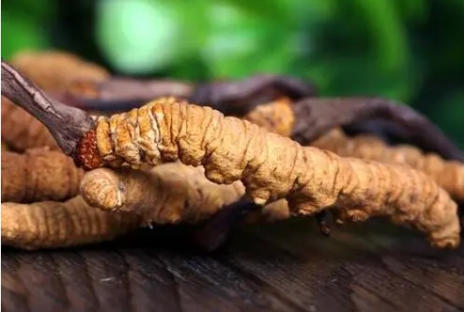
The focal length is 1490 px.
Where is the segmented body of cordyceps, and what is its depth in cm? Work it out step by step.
Location: (271, 167)
Edge pixels: (97, 122), (455, 212)
Apparent size = √((455 - 97)² + (212 - 122)²) = 369 px
Actual size ≈ 3.9 cm
Distance from the camera = focal length × actual size / apparent size = 1490 × 3.9 / 369 = 15.7 cm
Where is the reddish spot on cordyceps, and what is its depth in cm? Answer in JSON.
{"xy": [88, 152], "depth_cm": 15.9}
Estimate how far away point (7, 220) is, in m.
0.162
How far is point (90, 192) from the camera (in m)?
0.156
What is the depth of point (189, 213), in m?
0.170
